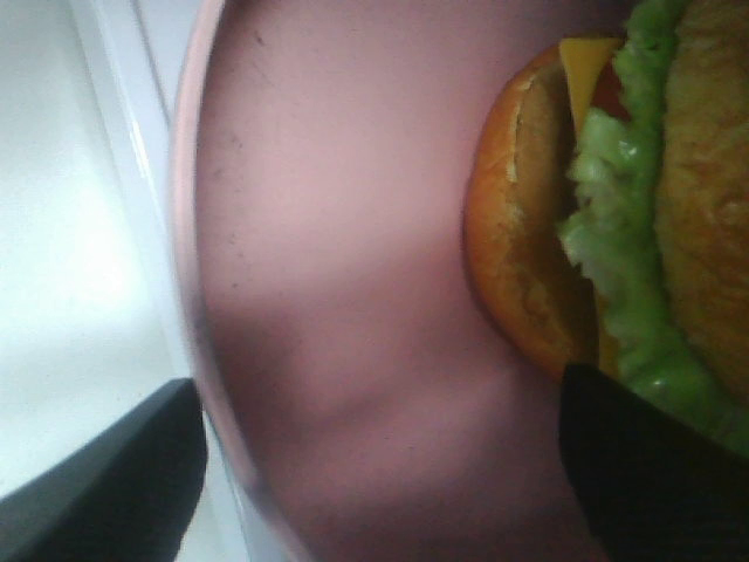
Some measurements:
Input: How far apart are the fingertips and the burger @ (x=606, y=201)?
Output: ~0.069m
